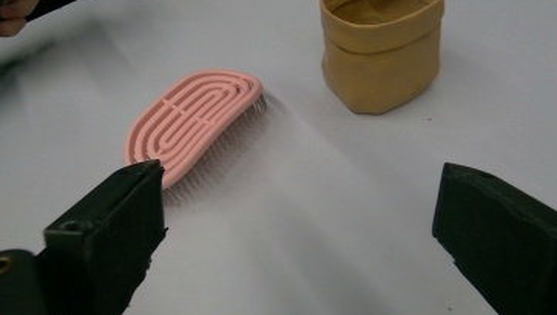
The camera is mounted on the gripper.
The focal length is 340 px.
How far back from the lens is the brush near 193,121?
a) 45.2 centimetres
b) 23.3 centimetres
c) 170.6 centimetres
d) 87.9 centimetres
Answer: b
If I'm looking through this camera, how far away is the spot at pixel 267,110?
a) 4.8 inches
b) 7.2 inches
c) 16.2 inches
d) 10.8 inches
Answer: d
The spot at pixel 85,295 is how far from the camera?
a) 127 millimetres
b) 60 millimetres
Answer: b
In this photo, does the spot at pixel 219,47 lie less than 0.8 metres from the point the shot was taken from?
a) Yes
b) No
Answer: a
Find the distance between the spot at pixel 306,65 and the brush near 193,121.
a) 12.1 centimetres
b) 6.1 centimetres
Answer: a
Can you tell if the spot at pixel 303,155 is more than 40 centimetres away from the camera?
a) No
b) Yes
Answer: a
